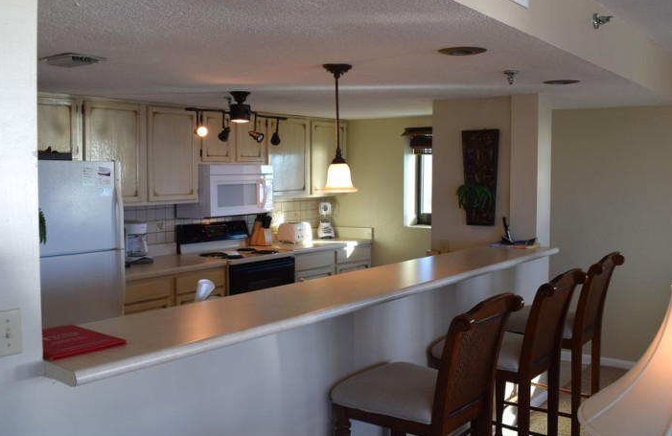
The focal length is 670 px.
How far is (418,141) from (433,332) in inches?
115

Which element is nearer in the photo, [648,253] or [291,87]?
[291,87]

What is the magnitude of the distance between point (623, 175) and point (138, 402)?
442 centimetres

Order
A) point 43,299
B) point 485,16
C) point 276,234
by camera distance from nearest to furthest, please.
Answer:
1. point 485,16
2. point 43,299
3. point 276,234

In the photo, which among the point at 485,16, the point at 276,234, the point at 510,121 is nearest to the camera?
the point at 485,16

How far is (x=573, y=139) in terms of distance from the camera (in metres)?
5.40

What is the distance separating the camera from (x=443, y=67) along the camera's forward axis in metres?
3.08

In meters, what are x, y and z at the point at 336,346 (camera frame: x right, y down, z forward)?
(0.00, 0.50, 2.59)

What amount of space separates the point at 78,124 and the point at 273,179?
1.89 metres

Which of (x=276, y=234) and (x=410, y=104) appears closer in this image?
(x=410, y=104)

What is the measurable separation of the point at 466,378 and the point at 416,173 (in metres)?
4.13

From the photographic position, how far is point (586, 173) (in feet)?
17.6

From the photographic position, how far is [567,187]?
5458 millimetres

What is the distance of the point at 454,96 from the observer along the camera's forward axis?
4.32 meters

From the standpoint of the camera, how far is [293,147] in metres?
5.88

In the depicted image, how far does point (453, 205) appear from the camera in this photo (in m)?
4.58

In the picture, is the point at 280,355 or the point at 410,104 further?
the point at 410,104

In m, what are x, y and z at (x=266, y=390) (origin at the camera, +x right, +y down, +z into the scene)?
(-0.24, 0.59, 2.29)

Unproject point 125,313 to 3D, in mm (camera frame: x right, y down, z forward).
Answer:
(-1286, 584, 4061)

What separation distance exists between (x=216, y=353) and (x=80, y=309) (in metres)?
2.01

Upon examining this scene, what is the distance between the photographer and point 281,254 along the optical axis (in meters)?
5.21

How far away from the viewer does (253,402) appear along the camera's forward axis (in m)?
2.24

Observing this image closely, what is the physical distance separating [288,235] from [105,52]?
3.28m
